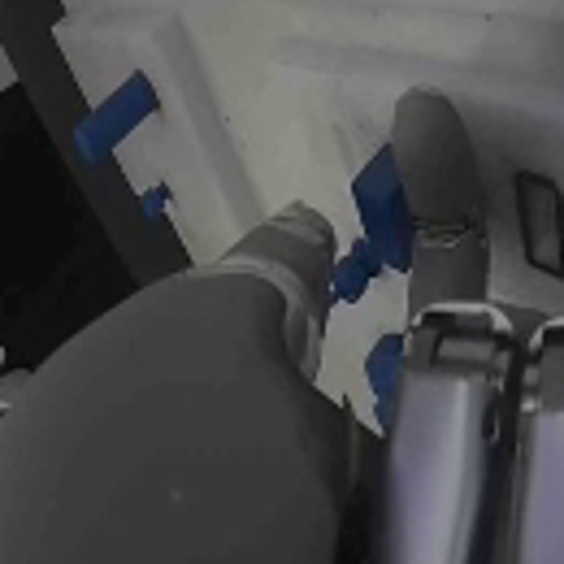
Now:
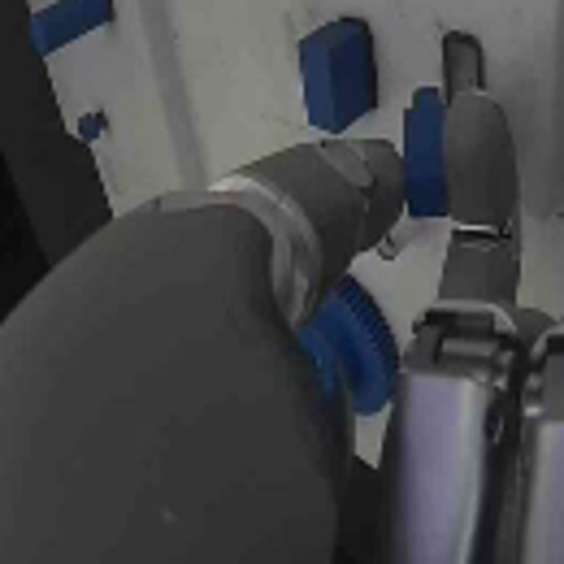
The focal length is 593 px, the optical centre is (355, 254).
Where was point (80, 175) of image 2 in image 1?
[155, 222]
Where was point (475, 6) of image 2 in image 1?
[550, 143]
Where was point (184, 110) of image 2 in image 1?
[247, 191]
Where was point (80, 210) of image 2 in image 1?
[160, 251]
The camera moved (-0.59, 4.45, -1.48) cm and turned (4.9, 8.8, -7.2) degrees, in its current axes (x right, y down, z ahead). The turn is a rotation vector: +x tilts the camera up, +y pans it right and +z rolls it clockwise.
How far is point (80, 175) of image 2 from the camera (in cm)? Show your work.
Same point in image 1: (155, 222)
Lens distortion: too large to triangulate
Depth by eye ≈ 44.9 cm
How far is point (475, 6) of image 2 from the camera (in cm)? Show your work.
Same point in image 1: (550, 143)
Lens distortion: too large to triangulate
Depth by eye ≈ 13.5 cm
